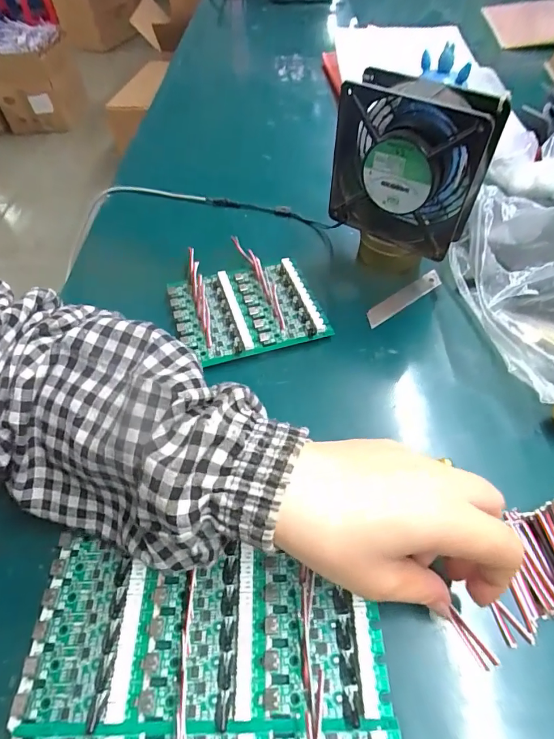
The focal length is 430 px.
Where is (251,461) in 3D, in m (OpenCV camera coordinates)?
(-0.012, 0.041, 0.193)

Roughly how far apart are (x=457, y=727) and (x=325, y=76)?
875 millimetres

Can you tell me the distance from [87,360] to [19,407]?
4.1cm

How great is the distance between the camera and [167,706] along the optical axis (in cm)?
21.6

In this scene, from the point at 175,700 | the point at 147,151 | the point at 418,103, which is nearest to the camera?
the point at 175,700

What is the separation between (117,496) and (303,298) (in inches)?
8.87

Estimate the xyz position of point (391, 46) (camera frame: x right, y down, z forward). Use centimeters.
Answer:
(18.9, -53.6, 71.0)

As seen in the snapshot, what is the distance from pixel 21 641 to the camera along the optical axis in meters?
0.236

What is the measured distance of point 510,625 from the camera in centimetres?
23.6

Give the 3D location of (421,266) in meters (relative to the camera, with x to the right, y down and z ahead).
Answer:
(0.139, -0.099, 0.412)

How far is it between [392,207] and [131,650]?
36.6 centimetres

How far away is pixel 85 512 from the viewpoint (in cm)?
25.4

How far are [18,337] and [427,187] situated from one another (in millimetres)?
307

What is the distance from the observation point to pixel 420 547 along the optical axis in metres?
0.185

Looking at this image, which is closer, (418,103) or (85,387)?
(85,387)

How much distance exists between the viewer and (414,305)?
388 millimetres

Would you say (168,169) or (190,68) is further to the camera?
(168,169)

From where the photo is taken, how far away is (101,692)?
0.719ft

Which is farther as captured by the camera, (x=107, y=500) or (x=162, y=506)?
(x=107, y=500)

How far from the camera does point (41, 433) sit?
0.793 ft

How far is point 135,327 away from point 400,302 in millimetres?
246

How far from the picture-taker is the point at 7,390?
0.236 metres

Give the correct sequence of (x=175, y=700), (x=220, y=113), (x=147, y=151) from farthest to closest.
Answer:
(x=147, y=151) → (x=220, y=113) → (x=175, y=700)
